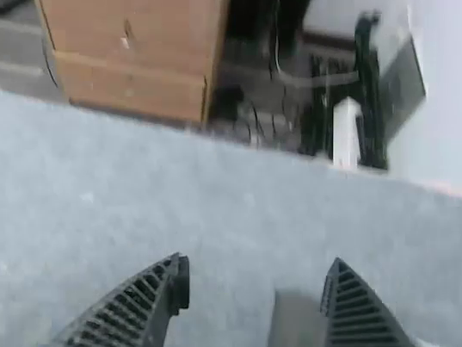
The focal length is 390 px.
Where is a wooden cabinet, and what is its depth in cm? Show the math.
Position in the image: (139, 52)
Edge pixels: (52, 63), (217, 63)
Size in pixels = 217 − 52 = 165 px
Real size ≈ 52.2 cm
Distance from the camera = focal length × real size / size in pixels = 390 × 52.2 / 165 = 123.4 cm
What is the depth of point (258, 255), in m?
0.394
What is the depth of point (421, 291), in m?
0.385
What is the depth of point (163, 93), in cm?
125.4
